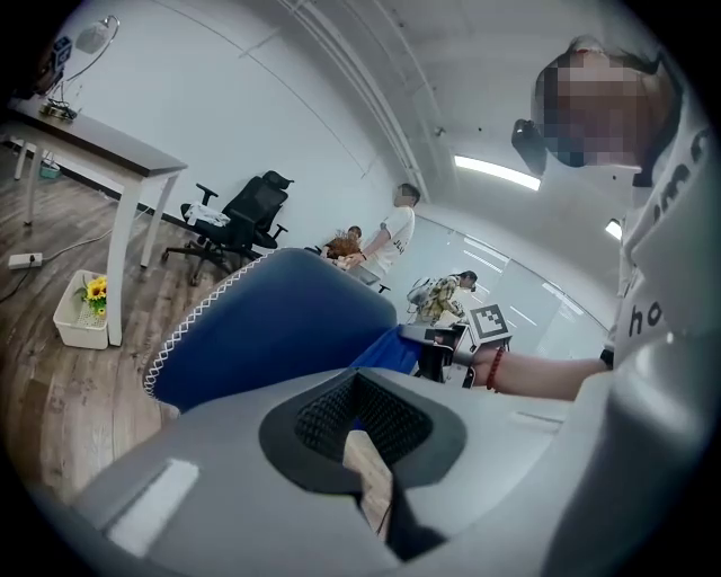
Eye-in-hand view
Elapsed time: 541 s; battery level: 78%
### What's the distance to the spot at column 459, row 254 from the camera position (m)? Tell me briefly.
2.87 m or so.

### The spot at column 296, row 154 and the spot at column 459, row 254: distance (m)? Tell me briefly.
3.14 m

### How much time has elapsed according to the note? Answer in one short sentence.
The elapsed time is 541 s.

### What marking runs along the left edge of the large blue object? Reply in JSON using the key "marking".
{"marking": "white zigzag stitching"}

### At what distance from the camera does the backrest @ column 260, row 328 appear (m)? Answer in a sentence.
That's 0.19 m.

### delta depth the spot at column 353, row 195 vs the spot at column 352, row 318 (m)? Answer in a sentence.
My estimate is 2.53 m.

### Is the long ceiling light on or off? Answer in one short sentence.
The long ceiling light is on.

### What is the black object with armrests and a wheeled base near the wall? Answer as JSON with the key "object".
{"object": "office chair"}

